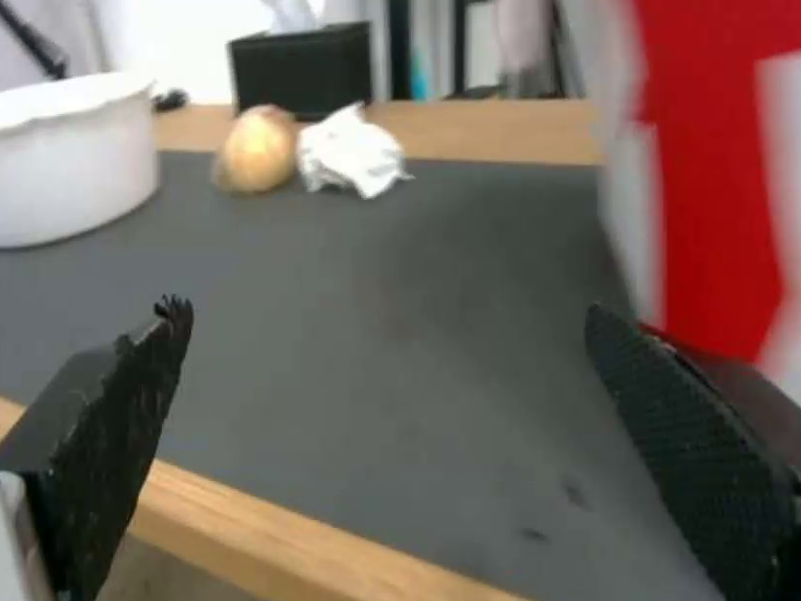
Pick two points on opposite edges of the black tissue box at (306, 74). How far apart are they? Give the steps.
True size ~ 21.5 cm
Edges: (235, 83), (370, 67)
Size in pixels = sqrt((370 - 235)**2 + (83 - 67)**2) = 136 px
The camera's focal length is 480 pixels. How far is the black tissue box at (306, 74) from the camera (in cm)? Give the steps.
Depth = focal length * true size / size in pixels = 480 * 21.5 / 136 = 75.9 cm
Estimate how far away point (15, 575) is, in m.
0.063
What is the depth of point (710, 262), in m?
0.159
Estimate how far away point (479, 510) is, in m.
0.200
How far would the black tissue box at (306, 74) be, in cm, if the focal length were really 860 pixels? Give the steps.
Depth = focal length * true size / size in pixels = 860 * 21.5 / 136 = 136.0 cm
